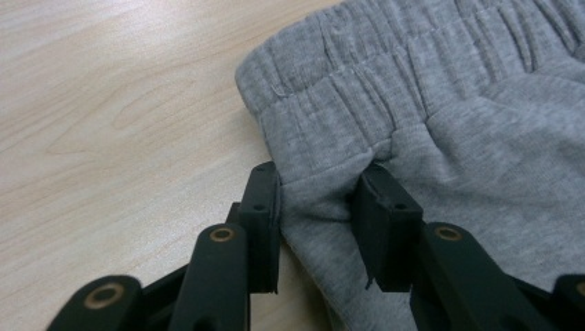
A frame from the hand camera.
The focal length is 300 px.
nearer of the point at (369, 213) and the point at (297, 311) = point at (369, 213)
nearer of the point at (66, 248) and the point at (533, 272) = point at (533, 272)
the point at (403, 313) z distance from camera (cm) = 8.5
